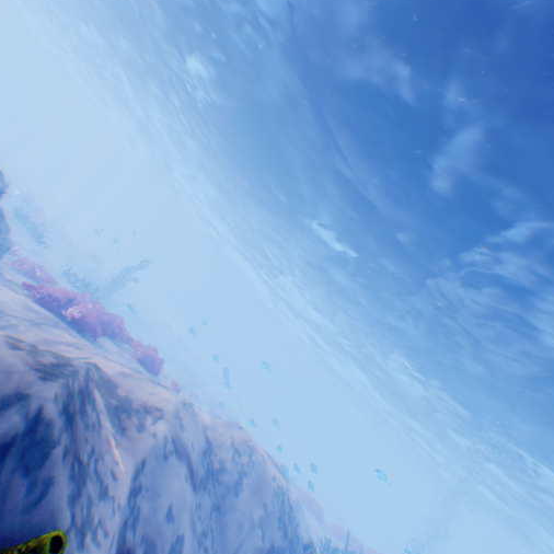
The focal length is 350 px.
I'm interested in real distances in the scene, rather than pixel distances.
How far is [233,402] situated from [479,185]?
42.7 metres

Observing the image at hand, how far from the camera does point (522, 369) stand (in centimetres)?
1499

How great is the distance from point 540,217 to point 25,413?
11.5 metres

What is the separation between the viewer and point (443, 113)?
9.29 meters

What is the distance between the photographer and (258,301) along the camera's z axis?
60.9 metres

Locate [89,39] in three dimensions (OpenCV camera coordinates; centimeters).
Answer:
(-1672, -2126, 3062)

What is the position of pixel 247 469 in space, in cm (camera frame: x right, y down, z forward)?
(-61, 420, 804)

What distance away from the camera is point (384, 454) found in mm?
72937

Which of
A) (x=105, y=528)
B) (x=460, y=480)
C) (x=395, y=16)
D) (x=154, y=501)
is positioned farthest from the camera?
(x=460, y=480)

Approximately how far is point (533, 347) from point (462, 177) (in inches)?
307

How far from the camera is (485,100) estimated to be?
8187 mm

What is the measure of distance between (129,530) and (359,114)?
12.3 metres

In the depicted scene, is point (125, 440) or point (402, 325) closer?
point (125, 440)

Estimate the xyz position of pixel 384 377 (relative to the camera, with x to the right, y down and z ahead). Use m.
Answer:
(10.03, 9.12, 32.64)

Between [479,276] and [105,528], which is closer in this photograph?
[105,528]

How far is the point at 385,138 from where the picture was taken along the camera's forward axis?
38.1 feet

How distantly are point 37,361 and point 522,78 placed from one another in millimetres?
9858

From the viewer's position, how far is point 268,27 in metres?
12.2

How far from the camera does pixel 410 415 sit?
3526cm

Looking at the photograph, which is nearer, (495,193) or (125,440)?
(125,440)

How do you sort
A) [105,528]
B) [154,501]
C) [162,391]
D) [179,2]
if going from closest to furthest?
[105,528] < [154,501] < [162,391] < [179,2]

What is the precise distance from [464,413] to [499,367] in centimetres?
913

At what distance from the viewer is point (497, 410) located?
1955cm
